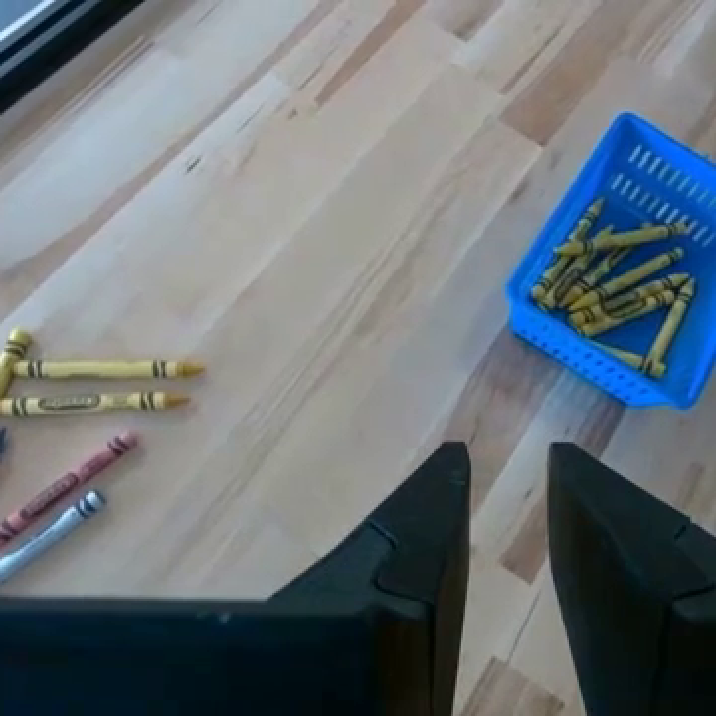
**Was the camera aimed too far right to have the blue basket @ [659, 185] centred?**
No

**Shifting the gripper to the camera's right: is that moving closer to the yellow crayon @ [18, 339]?**
No

**With the camera turning leftward, would whatever is at the centre of the current view leave the shot earlier or later than the blue basket @ [659, 185]?**
Later

**Seen from the camera, to align the gripper with the pink crayon @ [76, 478], should I move the pink crayon @ [76, 478] right or left?**
Right

